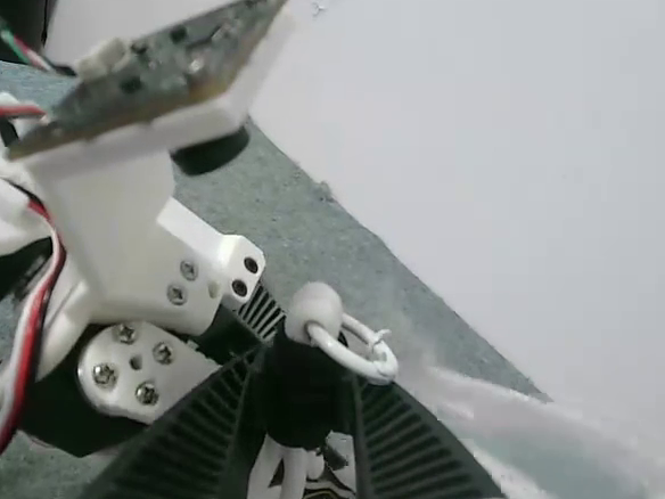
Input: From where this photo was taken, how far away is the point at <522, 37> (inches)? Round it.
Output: 20
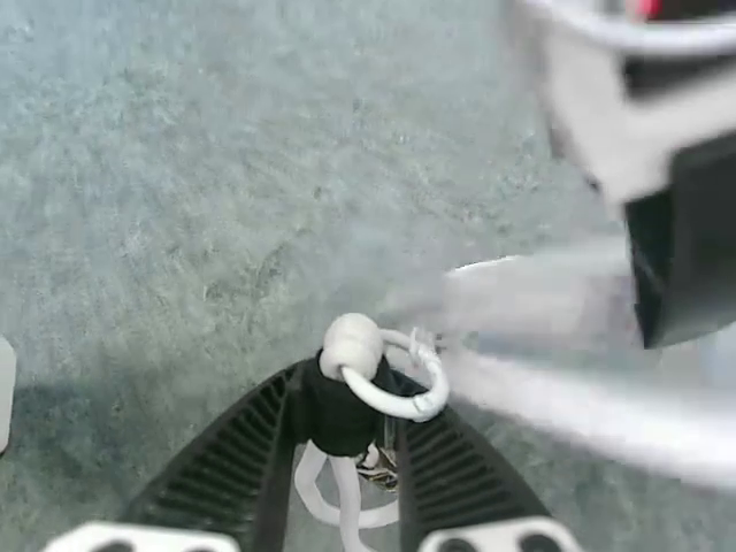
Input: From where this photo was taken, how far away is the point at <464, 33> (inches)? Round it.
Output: 17
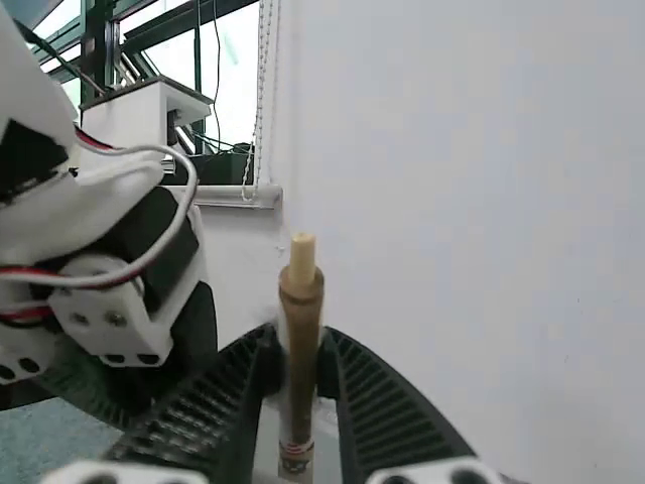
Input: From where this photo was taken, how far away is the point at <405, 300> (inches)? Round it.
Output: 20
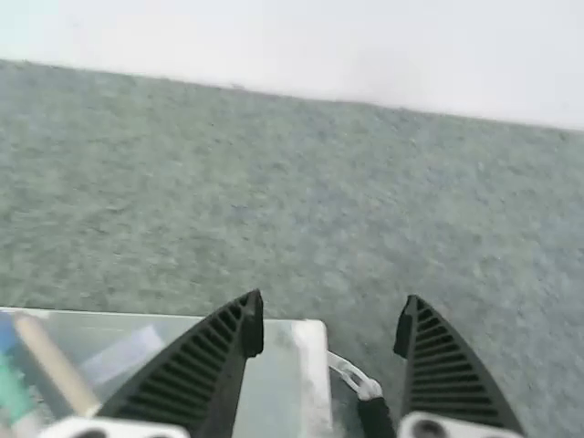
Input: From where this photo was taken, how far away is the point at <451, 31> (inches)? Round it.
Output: 14
